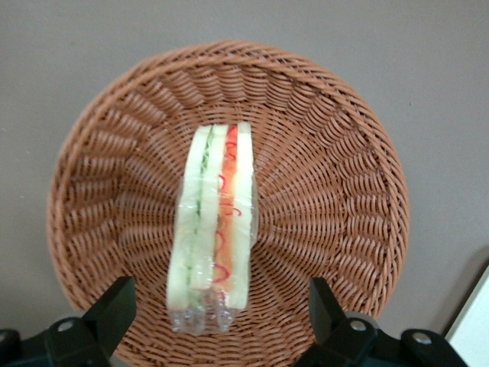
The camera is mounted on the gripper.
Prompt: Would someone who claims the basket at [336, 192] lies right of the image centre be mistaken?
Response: no

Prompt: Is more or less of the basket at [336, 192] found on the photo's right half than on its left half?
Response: more

